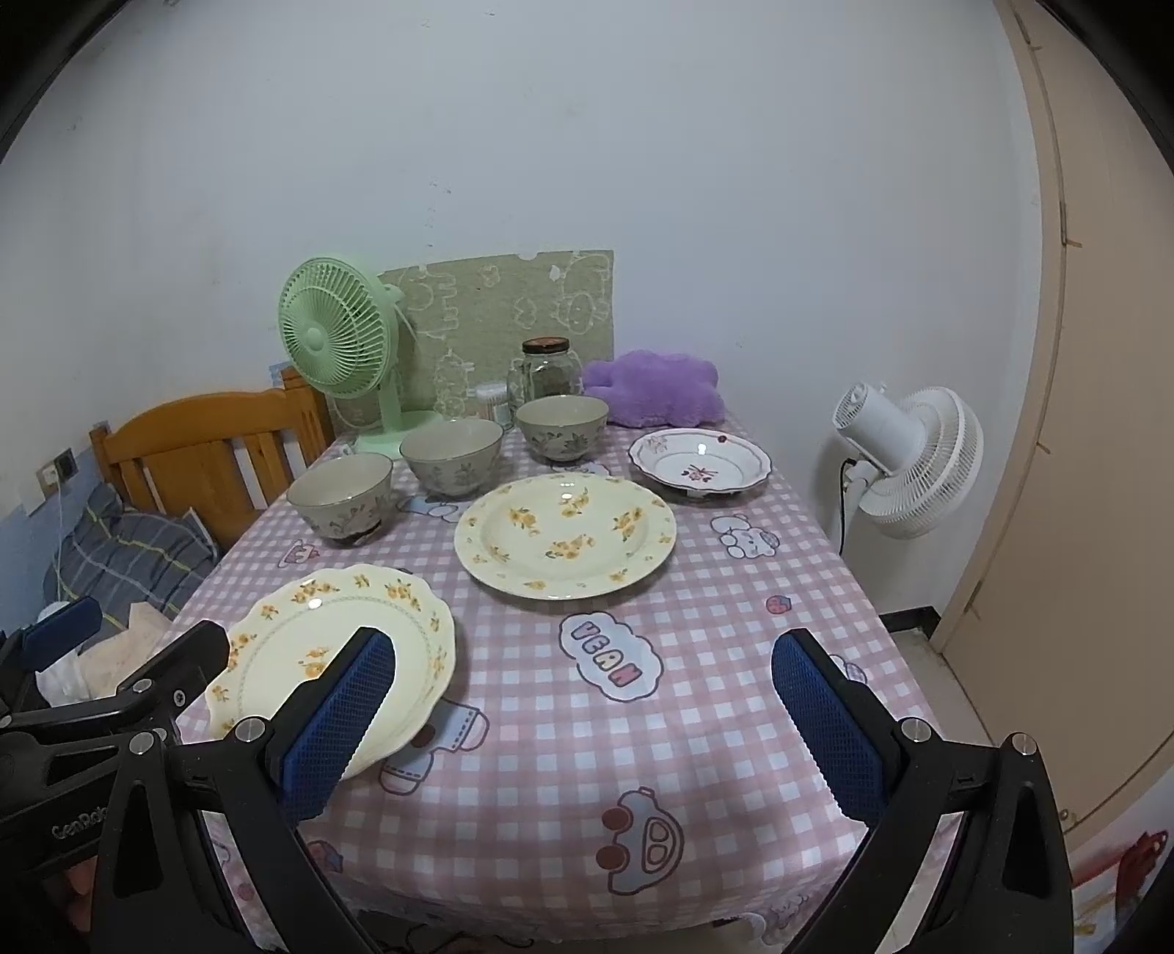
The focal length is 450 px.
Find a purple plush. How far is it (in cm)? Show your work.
Pixel: (650, 389)
Endpoints: (584, 390), (715, 388)
Span in the image = sqrt((715 - 584)**2 + (390 - 388)**2) = 131 px
Real span ~ 21.1 cm
Distance from the camera = focal length * real span / span in the image = 450 * 21.1 / 131 = 72.5 cm
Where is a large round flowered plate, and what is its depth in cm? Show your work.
Pixel: (569, 534)
Endpoints: (456, 546), (675, 526)
Span in the image = sqrt((675 - 456)**2 + (546 - 526)**2) = 220 px
Real span ~ 20.0 cm
Distance from the camera = focal length * real span / span in the image = 450 * 20.0 / 220 = 40.9 cm
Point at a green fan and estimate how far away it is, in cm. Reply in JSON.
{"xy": [340, 319], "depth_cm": 48.7}
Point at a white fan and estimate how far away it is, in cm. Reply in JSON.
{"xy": [919, 445], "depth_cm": 59.6}
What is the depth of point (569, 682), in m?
0.30
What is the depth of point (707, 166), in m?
0.57
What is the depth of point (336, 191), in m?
0.56
